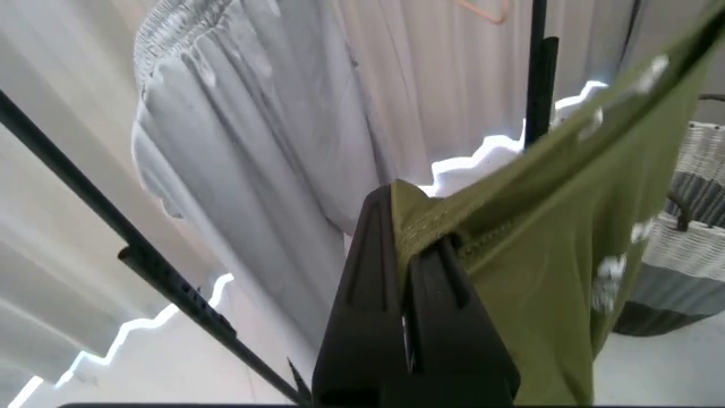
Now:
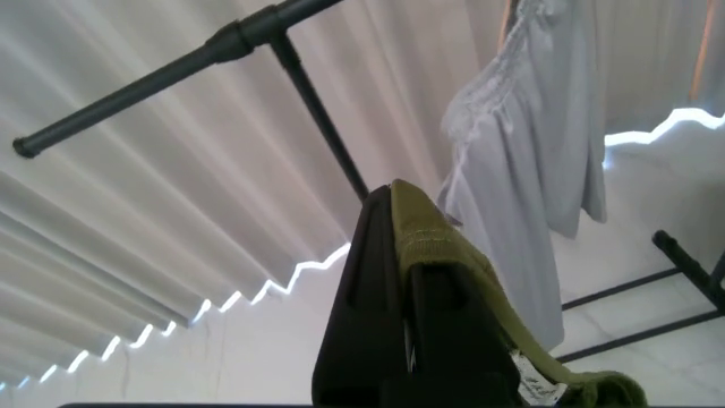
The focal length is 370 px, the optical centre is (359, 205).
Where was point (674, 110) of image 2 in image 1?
[485, 138]
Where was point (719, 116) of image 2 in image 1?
[518, 140]
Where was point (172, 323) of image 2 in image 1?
out of view
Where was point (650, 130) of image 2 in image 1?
[471, 155]
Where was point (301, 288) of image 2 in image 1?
[129, 355]
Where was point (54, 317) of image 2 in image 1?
out of view
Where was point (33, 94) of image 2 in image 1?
out of view
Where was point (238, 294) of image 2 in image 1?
[37, 379]
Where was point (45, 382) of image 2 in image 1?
out of view
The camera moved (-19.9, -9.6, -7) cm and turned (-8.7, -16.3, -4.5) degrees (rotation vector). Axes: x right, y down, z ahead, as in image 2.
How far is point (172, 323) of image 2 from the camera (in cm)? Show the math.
Same point in image 1: out of view, so can't triangulate
Depth ≈ 169.3 cm
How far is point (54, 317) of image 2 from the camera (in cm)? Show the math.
Same point in image 1: out of view, so can't triangulate
Depth ≈ 153.9 cm
